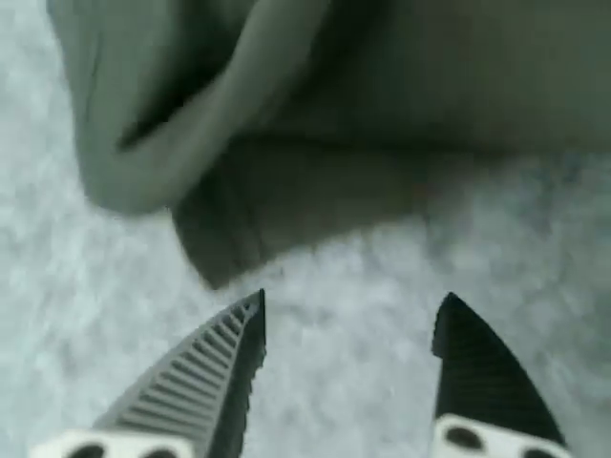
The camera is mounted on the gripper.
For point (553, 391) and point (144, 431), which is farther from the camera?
point (553, 391)
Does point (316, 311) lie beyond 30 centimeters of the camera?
No.
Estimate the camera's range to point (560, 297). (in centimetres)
16.0
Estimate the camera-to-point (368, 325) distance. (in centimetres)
15.8
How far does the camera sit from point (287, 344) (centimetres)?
15.8
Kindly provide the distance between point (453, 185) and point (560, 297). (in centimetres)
6.0
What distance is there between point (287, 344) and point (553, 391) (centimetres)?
10.6
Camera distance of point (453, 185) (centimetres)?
15.0
